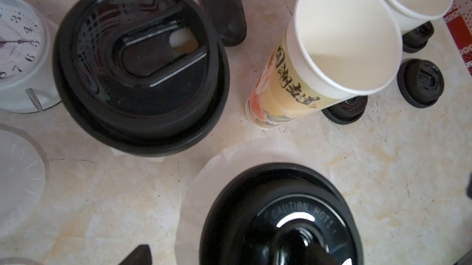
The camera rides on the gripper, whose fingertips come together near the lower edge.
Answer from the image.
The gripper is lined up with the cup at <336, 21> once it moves 9 cm to the right and 10 cm up.
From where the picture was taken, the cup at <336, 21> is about 17 cm away.
